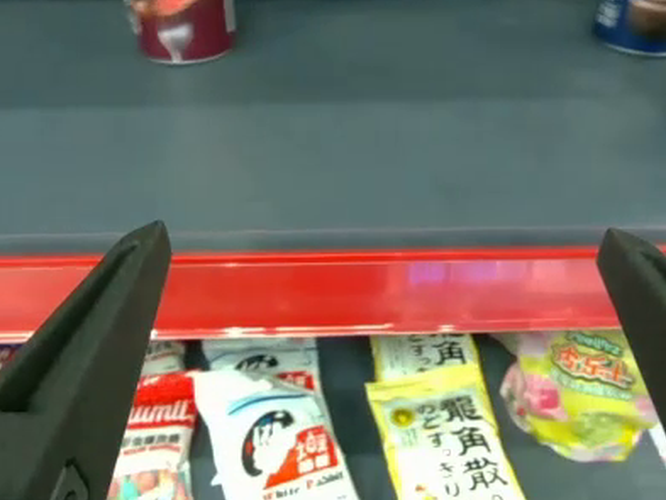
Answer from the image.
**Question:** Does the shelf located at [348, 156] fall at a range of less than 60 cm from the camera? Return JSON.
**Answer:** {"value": true}

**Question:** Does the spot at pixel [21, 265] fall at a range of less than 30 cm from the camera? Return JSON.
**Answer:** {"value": true}

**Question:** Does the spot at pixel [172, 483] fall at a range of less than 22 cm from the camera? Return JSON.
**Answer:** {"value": false}

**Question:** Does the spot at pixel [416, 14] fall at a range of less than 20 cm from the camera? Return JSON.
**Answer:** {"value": false}

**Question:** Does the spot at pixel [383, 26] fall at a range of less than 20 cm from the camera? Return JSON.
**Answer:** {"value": false}

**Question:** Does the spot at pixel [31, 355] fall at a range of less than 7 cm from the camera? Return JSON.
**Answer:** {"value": false}

